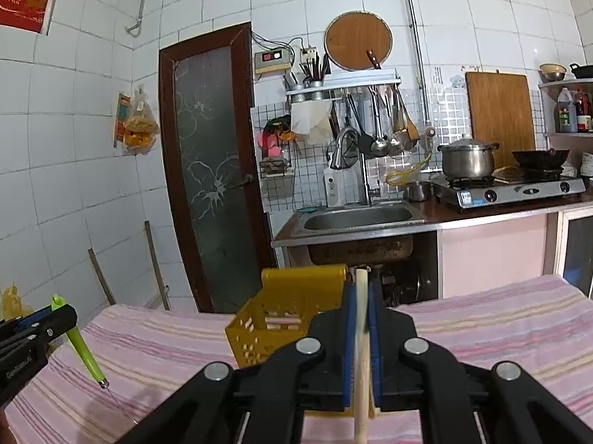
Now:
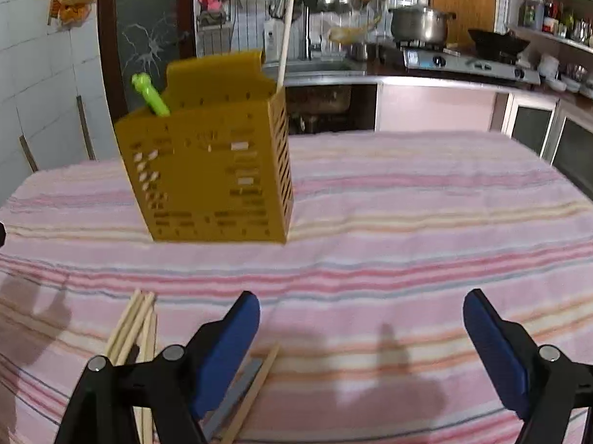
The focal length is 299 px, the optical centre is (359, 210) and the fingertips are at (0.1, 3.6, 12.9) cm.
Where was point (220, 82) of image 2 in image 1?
[310, 291]
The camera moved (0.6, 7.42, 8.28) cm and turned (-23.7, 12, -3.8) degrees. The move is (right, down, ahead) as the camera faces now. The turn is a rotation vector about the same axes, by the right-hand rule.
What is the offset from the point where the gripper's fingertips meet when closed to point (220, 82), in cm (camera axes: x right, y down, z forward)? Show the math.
Same point in image 1: (310, 291)
Lens distortion: too large to triangulate
Estimated depth ≈ 25.2 cm
Right of the camera ≈ -13.8 cm
Down from the camera ≈ -12.6 cm
From the fingertips = (right, down, depth) - fingertips = (-13.8, -12.6, 25.2) - (0.1, 3.6, 12.9) = (-13.9, -16.2, 12.3) cm
Between the fingers? no
